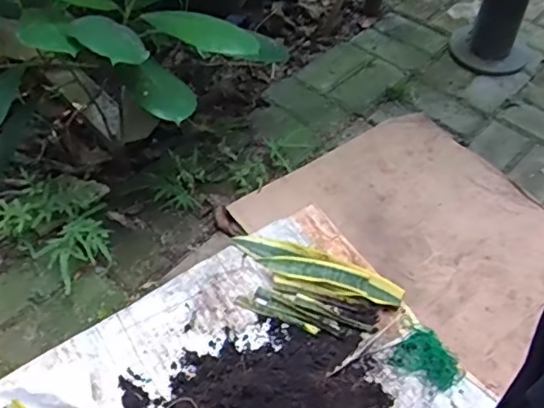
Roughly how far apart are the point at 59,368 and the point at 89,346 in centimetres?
5.1

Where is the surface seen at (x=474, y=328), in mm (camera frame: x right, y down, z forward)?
(333, 205, 916)

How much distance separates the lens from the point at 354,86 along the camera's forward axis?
1320 millimetres

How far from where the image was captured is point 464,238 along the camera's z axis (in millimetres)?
1037

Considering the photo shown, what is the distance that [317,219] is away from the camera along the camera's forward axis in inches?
39.58

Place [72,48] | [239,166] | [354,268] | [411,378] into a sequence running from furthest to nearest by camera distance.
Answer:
1. [239,166]
2. [354,268]
3. [411,378]
4. [72,48]

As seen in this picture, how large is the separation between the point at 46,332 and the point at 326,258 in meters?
0.467

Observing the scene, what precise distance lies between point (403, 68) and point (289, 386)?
89.5 cm

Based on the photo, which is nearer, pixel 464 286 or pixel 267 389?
pixel 267 389

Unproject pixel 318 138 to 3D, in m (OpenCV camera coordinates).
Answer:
(0.099, -0.139, 1.197)

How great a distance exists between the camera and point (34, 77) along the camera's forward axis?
1322 mm

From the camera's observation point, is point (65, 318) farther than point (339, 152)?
No

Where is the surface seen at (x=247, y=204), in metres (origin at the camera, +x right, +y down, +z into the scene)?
(-0.045, 0.000, 1.050)

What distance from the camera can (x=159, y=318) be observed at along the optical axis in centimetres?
90.7

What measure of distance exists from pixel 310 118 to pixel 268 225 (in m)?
0.331

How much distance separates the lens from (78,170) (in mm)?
1155

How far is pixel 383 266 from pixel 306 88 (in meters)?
0.517

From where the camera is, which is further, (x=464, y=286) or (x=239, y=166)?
(x=239, y=166)

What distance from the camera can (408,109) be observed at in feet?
4.167

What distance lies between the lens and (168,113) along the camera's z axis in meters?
0.831

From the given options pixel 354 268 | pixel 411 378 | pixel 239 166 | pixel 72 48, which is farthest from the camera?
pixel 239 166

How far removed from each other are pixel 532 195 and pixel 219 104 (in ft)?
2.244

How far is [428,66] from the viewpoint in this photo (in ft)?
4.575
